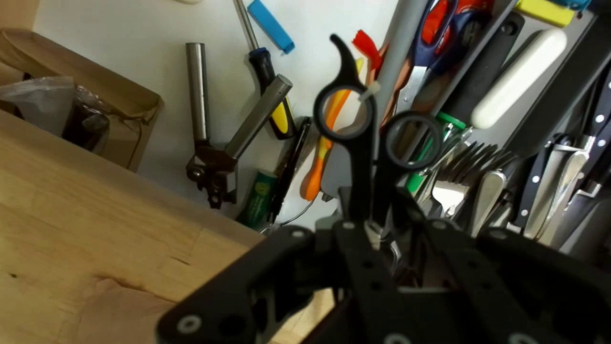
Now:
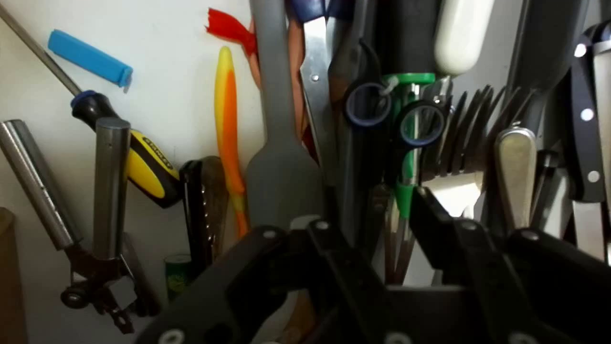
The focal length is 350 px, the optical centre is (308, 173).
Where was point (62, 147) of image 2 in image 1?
[222, 72]
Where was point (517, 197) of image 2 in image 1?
[482, 208]
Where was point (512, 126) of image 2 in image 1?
[496, 170]
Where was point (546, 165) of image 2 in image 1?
[504, 198]
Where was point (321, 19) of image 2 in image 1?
[425, 68]
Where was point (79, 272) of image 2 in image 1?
[200, 158]
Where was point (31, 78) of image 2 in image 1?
[224, 21]
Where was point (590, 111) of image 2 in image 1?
[538, 177]
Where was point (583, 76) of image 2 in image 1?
[543, 158]
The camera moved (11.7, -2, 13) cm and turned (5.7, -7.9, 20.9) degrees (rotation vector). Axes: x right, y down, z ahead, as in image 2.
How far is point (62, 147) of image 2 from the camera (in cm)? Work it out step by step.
Same point in image 1: (222, 72)
Lens distortion: small
Without the rotation = (222, 72) rotated by (-5.7, 7.9, -20.9) degrees = (249, 137)
Disparity in x = 249 - 62 = 187 px
Pixels from centre = 249 - 308 = -59 px
Depth = (focal length · move right - pixels from centre · move ahead) / disparity = (350 · 11.7 - (-59) · 13) / 187 = (4095 - (-767)) / 187 = 4862 / 187 = 26.0 cm
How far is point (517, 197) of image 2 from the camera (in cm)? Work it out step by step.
Same point in image 1: (482, 208)
Lens distortion: small
Without the rotation = (482, 208) rotated by (-5.7, 7.9, -20.9) degrees = (555, 167)
Disparity in x = 555 - 517 = 38 px
Pixels from centre = 555 - 308 = 247 px
Depth = (focal length · move right - pixels from centre · move ahead) / disparity = (350 · 11.7 - 247 · 13) / 38 = (4095 - 3211) / 38 = 884 / 38 = 23.3 cm
